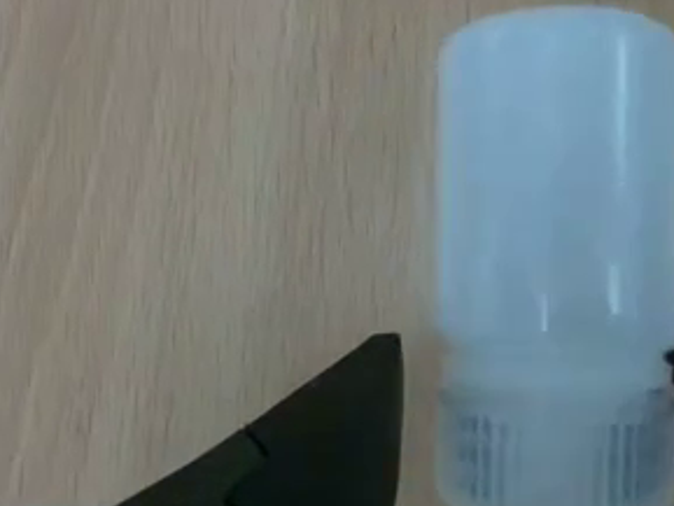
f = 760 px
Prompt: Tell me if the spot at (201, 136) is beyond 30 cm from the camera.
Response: no

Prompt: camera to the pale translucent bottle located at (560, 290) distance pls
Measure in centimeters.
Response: about 8.7 cm

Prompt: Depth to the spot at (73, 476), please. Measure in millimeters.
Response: about 132 mm

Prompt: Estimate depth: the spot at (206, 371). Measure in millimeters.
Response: about 126 mm

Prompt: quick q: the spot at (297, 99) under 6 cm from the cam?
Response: no

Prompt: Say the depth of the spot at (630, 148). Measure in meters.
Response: about 0.087 m

